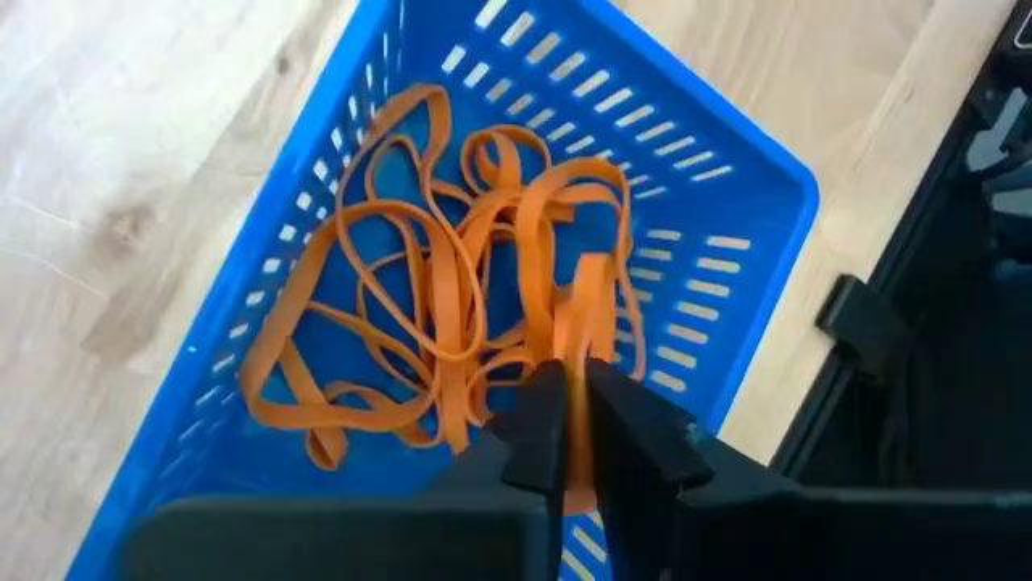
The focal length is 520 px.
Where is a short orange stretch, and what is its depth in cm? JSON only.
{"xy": [442, 365], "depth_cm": 13.2}
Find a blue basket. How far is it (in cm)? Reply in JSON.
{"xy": [550, 65], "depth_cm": 12.1}
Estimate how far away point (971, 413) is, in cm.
24.8
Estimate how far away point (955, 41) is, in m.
0.225
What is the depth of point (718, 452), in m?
0.066
